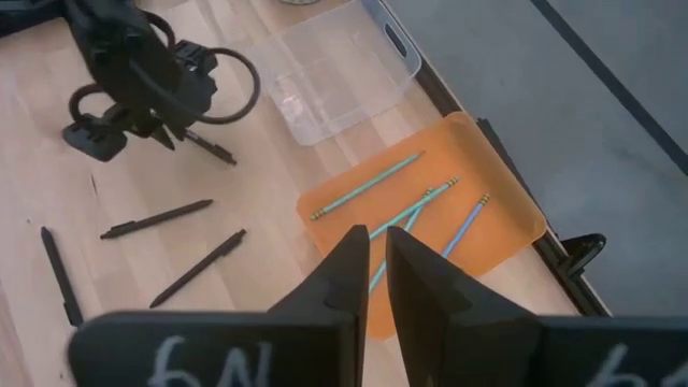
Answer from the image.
side shift to align with the black pen seen at (232,242)	154 millimetres left
lateral correction for the orange tray seen at (459,155)	right
side shift to align with the teal pencil seen at (326,210)	33 millimetres left
depth to the black pen seen at (232,242)	451 millimetres
tool tip to the orange tray seen at (459,155) along axis	380 millimetres
